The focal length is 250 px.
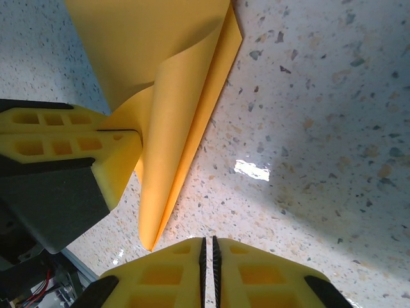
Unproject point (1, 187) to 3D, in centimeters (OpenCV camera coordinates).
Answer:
(-7.1, 1.1, 8.7)

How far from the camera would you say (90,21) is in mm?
133

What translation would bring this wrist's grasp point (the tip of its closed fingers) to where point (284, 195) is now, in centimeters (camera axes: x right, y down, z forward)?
(2.9, -1.9, 0.6)

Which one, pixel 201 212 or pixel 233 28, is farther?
pixel 201 212

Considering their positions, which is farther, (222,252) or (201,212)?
(201,212)

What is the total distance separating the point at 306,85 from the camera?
0.080 metres

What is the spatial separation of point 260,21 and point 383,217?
0.246 ft

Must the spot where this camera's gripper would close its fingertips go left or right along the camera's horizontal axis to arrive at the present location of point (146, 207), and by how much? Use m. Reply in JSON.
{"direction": "left", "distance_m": 0.035}

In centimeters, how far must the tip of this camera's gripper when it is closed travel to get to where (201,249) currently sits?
1.5

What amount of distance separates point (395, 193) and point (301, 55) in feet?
0.167

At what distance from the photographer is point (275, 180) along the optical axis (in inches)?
3.89

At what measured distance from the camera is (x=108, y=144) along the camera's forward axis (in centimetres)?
11.9

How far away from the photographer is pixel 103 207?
0.124m

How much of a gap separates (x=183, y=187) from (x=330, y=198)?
0.242 ft

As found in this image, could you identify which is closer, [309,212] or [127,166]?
[309,212]

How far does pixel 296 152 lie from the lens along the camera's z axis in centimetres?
9.0

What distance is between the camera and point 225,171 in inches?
4.46

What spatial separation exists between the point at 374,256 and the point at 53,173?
0.120 m

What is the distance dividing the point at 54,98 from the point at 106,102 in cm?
7.6

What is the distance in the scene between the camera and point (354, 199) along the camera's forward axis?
8.3cm

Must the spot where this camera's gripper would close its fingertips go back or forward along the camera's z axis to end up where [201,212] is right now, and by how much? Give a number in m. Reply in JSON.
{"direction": "forward", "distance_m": 0.040}

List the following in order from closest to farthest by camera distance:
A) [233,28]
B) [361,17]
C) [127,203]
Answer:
1. [361,17]
2. [233,28]
3. [127,203]

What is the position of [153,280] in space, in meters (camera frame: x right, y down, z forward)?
(-0.015, 0.035, 0.070)

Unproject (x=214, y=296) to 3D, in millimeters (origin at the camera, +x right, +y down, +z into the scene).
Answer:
(5, 84, 151)

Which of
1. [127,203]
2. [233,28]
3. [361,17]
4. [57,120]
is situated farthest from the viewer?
[127,203]

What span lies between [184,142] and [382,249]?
0.083 m

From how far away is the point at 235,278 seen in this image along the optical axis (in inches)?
2.43
